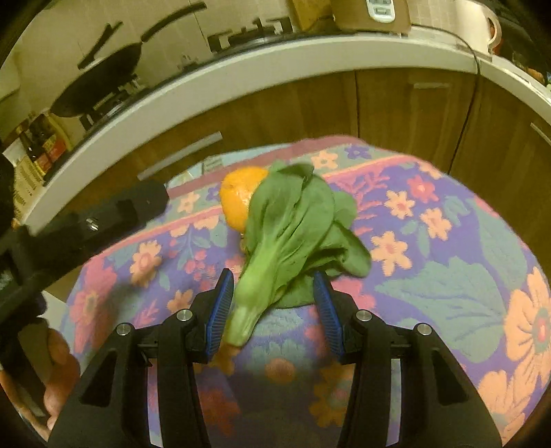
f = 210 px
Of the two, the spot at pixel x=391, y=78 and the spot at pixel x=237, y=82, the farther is the spot at pixel x=391, y=78.
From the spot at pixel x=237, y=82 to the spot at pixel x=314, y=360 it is 29.0 centimetres.
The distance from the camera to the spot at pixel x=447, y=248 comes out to 11.5 centimetres.
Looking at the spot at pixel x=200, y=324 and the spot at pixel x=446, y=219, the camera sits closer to the spot at pixel x=200, y=324.
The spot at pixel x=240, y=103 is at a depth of 25.0 centimetres.
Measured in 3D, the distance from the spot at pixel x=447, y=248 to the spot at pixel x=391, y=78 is 32.0 centimetres.
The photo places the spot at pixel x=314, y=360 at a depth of 10.4 centimetres.
